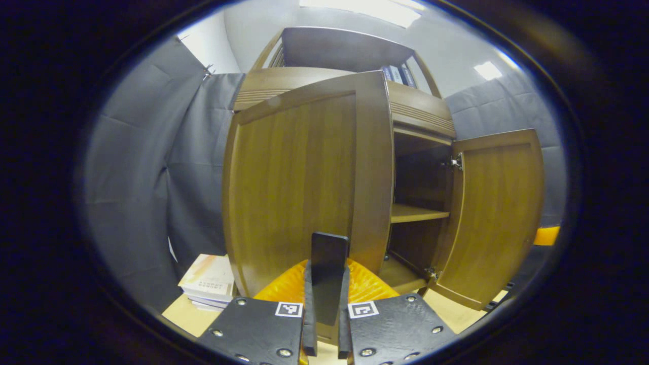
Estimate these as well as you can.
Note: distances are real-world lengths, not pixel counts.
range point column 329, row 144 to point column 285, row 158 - 6 cm
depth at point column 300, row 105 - 18 cm
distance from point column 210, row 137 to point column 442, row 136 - 107 cm
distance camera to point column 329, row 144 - 16 cm
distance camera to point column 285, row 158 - 18 cm
